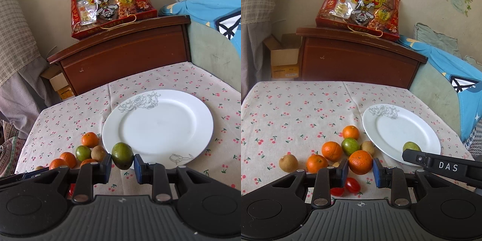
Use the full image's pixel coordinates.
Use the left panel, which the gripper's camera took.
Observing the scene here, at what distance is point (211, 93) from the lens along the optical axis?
0.876 ft

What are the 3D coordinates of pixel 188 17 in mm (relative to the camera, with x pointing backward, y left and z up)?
(-314, -212, 329)

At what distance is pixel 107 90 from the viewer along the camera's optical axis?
418 mm

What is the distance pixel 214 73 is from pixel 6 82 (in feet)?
2.624

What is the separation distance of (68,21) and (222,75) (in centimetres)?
83.4

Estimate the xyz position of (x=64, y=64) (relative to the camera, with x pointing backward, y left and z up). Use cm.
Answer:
(-43.3, 19.6, 19.5)

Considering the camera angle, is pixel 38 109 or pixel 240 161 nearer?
pixel 240 161

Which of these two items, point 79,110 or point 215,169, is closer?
point 215,169

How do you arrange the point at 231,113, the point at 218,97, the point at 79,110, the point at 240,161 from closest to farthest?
the point at 240,161 < the point at 231,113 < the point at 218,97 < the point at 79,110

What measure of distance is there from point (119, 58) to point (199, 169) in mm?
393

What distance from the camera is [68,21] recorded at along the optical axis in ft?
2.108

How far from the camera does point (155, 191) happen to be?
0.203 ft

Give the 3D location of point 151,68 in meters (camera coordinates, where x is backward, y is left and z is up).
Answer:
(-0.447, -0.105, 0.178)

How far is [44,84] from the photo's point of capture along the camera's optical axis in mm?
597

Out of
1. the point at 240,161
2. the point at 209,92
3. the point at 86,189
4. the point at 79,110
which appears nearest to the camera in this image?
the point at 86,189

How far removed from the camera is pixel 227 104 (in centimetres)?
22.2

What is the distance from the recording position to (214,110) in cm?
22.9

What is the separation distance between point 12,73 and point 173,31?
667 millimetres

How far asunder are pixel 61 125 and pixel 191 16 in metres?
0.511

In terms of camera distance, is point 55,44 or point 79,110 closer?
point 79,110

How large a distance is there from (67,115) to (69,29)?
62.9 cm

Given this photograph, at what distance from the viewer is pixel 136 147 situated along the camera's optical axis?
0.225 metres

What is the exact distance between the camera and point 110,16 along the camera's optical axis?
1.572ft
